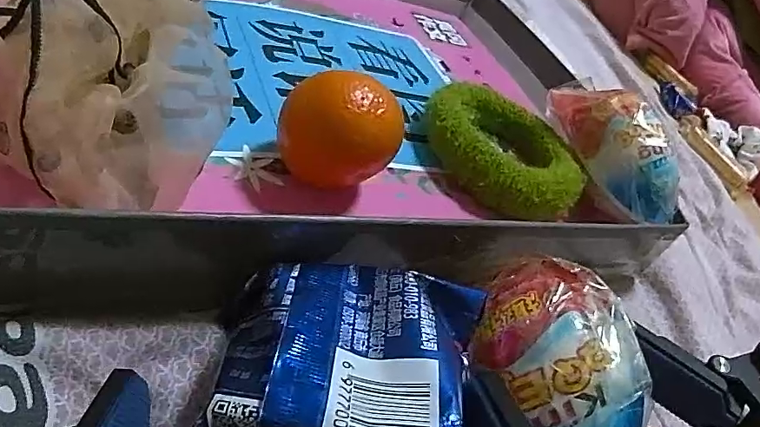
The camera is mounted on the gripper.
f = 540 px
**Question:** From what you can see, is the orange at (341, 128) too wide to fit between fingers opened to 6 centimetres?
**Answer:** no

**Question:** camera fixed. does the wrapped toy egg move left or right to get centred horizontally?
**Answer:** left

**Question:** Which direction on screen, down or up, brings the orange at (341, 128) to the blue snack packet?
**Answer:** down

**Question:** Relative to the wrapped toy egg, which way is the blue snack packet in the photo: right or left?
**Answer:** left

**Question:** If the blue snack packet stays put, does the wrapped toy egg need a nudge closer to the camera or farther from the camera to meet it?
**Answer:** closer

